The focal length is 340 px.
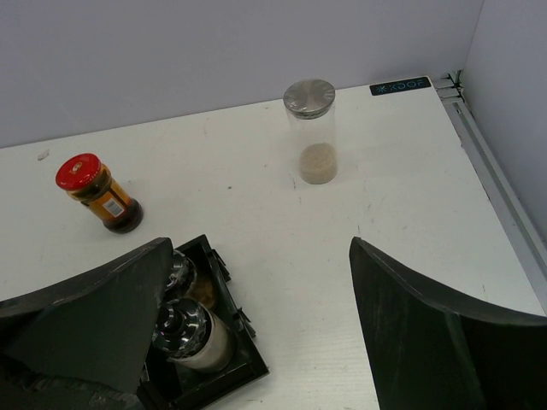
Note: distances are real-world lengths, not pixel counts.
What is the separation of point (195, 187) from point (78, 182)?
0.618ft

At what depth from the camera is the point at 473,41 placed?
0.592 meters

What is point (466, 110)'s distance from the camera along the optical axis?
60.3cm

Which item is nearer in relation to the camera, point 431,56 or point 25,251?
point 25,251

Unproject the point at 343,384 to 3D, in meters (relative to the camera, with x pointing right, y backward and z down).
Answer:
(0.079, -0.378, 0.199)

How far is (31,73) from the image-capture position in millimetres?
635

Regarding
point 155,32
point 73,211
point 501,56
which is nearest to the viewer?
point 501,56

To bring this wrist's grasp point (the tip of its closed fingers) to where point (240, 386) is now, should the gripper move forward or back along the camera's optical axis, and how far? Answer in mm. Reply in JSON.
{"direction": "forward", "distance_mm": 218}

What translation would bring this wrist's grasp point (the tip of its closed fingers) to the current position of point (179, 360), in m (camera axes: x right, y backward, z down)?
(-0.090, -0.189, 0.137)

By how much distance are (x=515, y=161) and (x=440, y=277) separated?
23.8cm

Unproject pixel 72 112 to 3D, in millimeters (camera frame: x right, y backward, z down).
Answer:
(-430, -708, -209)

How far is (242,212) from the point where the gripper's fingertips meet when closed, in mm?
397

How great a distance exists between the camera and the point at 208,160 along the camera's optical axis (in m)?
0.627

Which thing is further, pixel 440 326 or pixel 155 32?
pixel 155 32

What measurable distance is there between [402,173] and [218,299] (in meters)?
0.338

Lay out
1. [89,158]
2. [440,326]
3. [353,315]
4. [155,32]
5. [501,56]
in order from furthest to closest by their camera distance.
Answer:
[155,32] → [501,56] → [89,158] → [353,315] → [440,326]

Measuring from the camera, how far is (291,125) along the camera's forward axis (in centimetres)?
46.2

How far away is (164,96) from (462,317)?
714 mm

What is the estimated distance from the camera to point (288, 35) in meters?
0.586

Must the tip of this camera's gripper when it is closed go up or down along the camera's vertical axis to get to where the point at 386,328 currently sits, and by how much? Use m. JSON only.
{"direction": "down", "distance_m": 0.020}

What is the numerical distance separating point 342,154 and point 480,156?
0.729 feet

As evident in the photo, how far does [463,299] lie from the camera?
8.3 cm

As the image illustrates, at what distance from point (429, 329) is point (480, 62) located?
2.170ft

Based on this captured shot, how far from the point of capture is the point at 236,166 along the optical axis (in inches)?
23.75

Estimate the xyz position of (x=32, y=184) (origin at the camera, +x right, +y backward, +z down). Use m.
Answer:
(-0.499, -0.686, -0.052)

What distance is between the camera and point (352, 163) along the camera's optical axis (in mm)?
558

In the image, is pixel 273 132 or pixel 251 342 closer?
pixel 251 342
